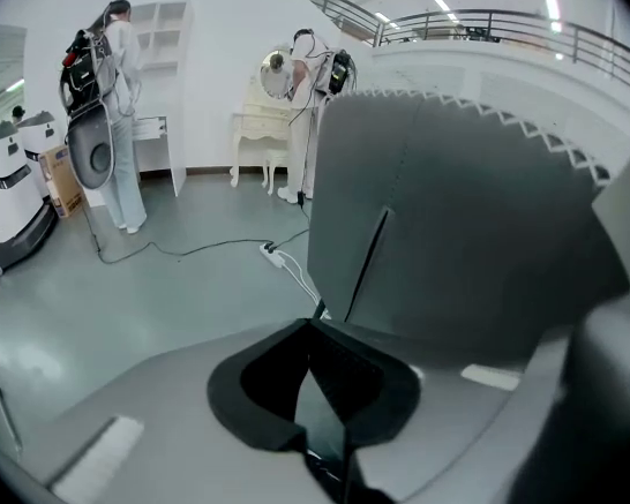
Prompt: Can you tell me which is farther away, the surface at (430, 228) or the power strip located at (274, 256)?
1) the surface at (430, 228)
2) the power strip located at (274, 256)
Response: 2)

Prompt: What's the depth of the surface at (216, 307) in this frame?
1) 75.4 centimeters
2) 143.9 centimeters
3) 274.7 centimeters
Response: 1)

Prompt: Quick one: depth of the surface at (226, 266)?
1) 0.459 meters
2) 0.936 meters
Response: 2)

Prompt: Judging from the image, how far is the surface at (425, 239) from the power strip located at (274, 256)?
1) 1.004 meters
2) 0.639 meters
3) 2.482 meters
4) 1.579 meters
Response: 1)

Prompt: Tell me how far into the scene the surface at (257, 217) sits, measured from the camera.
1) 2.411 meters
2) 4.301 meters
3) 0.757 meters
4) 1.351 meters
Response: 4)

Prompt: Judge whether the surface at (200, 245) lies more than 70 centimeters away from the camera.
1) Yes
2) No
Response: 1)

